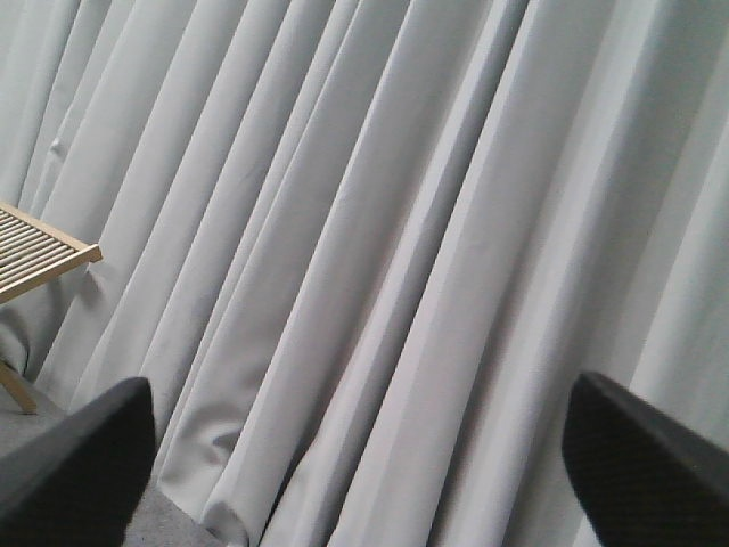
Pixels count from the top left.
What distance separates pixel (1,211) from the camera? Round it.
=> 107 centimetres.
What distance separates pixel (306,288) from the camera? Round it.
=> 70 centimetres.
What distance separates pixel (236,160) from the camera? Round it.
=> 83 centimetres.
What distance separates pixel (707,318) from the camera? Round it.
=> 49 centimetres.
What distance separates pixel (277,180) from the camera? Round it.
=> 78 centimetres.
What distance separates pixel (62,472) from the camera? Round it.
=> 8 centimetres.
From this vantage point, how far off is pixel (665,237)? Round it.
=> 56 centimetres.
